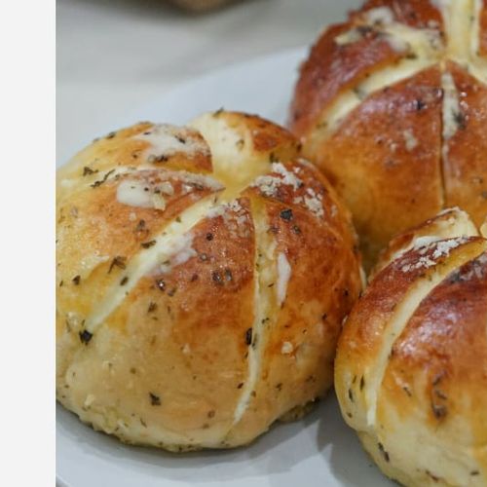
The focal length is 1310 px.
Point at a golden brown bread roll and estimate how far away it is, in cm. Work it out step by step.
Position in the image: (197, 280)
Opposite edges: (165, 447), (232, 114)
Span in the image = sqrt((232 - 165)**2 + (447 - 114)**2) = 340 px
Actual span ~ 10.0 cm
Depth = focal length * actual span / span in the image = 1310 * 10.0 / 340 = 38.5 cm
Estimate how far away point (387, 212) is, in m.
0.434
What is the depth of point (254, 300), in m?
0.380
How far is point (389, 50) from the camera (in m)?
0.445
